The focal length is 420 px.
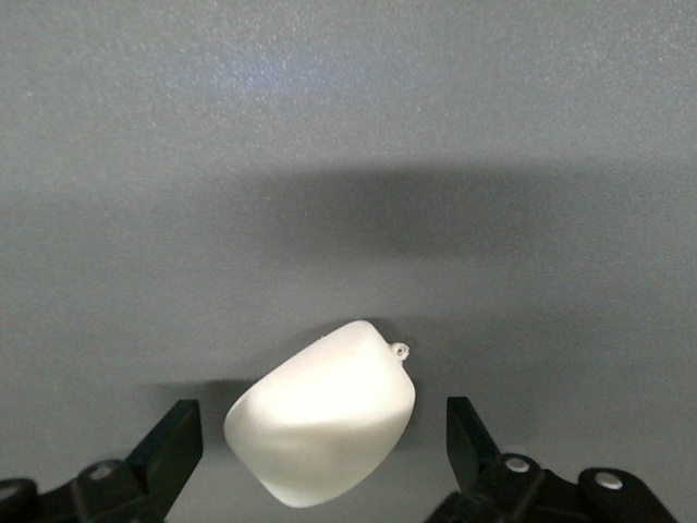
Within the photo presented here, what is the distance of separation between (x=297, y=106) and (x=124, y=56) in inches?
2.04

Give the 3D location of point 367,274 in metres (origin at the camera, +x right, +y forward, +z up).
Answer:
(0.005, 0.142, -0.003)

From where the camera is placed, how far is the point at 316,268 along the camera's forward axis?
141mm

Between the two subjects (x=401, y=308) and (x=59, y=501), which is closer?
(x=59, y=501)

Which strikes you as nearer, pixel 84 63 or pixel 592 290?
pixel 84 63

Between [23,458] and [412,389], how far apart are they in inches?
5.99

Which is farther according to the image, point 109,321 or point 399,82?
point 109,321

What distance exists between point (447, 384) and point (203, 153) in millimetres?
116

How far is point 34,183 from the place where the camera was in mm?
132

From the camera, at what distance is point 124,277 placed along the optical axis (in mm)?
141

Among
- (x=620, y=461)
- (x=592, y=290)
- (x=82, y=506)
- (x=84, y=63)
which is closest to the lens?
(x=82, y=506)

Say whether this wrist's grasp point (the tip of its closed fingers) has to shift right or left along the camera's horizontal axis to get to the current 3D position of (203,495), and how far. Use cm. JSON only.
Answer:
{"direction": "left", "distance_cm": 5.0}

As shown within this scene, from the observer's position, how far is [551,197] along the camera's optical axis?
0.136 m

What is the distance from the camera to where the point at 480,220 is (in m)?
0.137

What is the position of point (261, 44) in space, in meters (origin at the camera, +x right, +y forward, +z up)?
(-0.026, 0.122, 0.064)

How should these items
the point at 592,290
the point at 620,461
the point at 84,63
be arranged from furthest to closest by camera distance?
the point at 620,461
the point at 592,290
the point at 84,63

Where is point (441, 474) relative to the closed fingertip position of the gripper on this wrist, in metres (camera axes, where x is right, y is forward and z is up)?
(0.046, 0.003, -0.021)

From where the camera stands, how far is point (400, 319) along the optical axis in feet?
0.484

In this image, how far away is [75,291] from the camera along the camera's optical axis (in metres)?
0.143

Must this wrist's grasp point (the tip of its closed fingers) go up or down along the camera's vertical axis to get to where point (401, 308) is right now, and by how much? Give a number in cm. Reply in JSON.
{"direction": "up", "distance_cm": 4.7}

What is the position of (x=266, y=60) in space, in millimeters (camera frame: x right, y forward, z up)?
(-25, 123, 60)

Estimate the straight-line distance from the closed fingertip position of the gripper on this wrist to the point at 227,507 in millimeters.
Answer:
55

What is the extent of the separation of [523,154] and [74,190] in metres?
0.142

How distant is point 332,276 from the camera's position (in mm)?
142

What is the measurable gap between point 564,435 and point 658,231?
0.272 feet

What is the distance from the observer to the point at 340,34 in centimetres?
12.1

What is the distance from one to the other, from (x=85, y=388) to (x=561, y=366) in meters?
0.175
